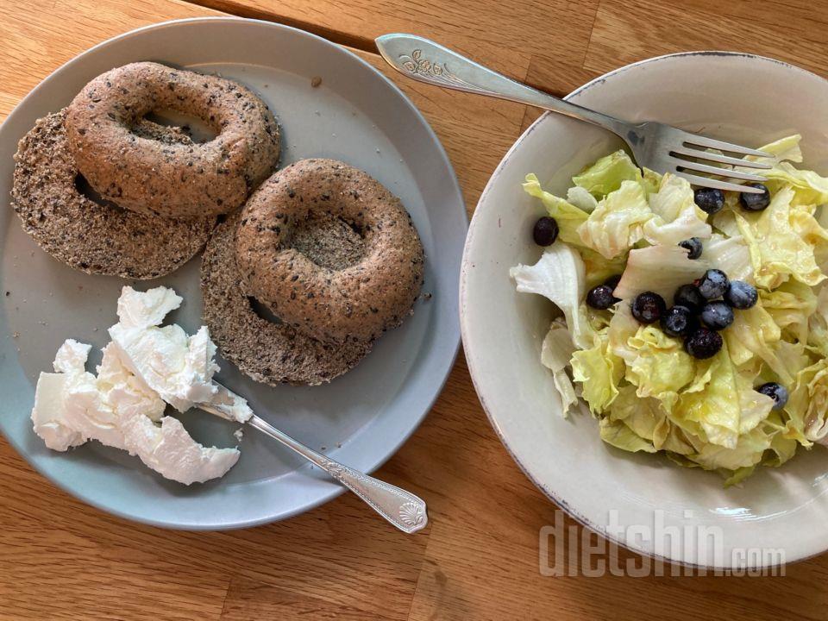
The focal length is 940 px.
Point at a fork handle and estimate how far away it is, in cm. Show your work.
Pixel: (476, 78)
Edge pixels: (376, 41), (626, 129)
Apparent size = sqrt((626 - 376)**2 + (129 - 41)**2) = 265 px
Physical size ~ 11.8 cm
Depth = focal length * physical size / apparent size = 940 * 11.8 / 265 = 41.9 cm
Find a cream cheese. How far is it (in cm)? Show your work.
Pixel: (137, 391)
Edge pixels: (40, 373), (249, 417)
Apparent size = sqrt((249 - 40)**2 + (417 - 373)**2) = 214 px
Physical size ~ 10.2 cm
Depth = focal length * physical size / apparent size = 940 * 10.2 / 214 = 44.8 cm
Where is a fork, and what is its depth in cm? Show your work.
Pixel: (638, 136)
Edge pixels: (376, 43), (762, 181)
Apparent size = sqrt((762 - 376)**2 + (181 - 43)**2) = 410 px
Physical size ~ 17.9 cm
Depth = focal length * physical size / apparent size = 940 * 17.9 / 410 = 41.0 cm
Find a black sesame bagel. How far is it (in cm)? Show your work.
Pixel: (164, 162)
Edge pixels: (67, 126), (278, 157)
Apparent size = sqrt((278 - 67)**2 + (157 - 126)**2) = 213 px
Physical size ~ 10.2 cm
Depth = focal length * physical size / apparent size = 940 * 10.2 / 213 = 45.0 cm
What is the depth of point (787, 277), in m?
0.393
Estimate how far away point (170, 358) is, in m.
0.448
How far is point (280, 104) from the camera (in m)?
0.473
